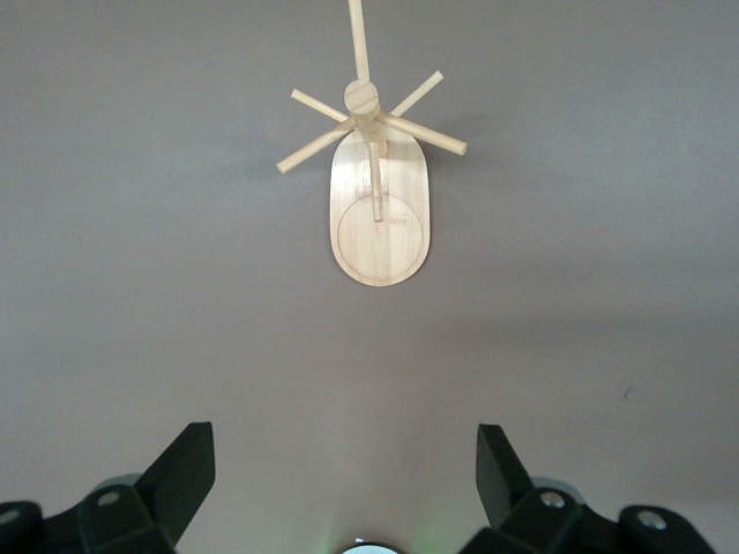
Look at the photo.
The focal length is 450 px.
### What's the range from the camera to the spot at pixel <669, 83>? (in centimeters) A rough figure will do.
approx. 58 cm

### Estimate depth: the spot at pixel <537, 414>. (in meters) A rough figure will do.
approx. 0.66 m

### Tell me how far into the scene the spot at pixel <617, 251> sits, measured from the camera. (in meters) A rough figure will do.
approx. 0.62 m

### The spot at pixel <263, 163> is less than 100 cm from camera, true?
yes

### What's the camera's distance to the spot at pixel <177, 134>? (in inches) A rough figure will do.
approx. 24 in

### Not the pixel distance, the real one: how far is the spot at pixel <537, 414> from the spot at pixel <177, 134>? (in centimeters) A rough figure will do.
approx. 66 cm

